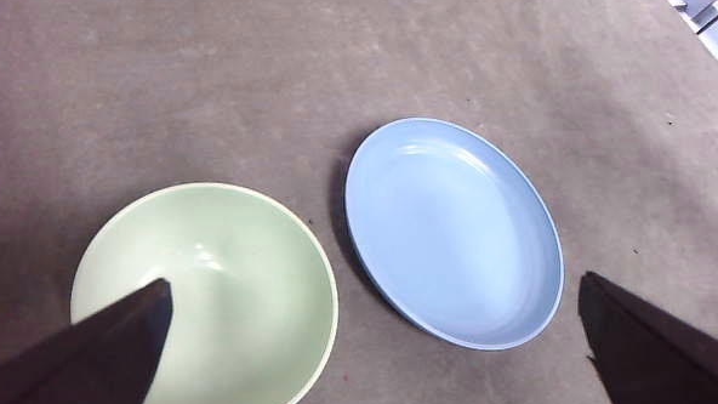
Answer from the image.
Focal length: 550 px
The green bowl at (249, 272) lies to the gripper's left.
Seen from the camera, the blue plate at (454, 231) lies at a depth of 17.8 inches.
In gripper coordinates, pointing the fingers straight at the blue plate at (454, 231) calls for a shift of 2.4 inches to the right and 5.6 inches down.
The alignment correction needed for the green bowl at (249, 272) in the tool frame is 3.4 inches to the left and 4.9 inches down.
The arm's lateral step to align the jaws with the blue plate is 2.4 inches to the right.
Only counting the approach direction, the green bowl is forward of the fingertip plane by 8.2 inches.
